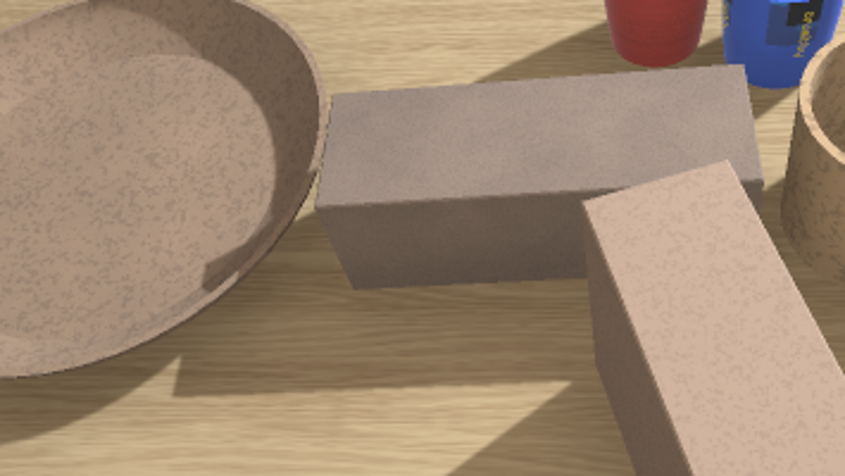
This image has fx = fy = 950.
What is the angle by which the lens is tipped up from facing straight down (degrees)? 37
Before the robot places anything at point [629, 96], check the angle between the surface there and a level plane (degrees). 0
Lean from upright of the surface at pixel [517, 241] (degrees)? 0
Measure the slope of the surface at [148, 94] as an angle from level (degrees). 0
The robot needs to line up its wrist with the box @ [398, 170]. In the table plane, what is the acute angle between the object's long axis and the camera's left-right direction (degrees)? 4
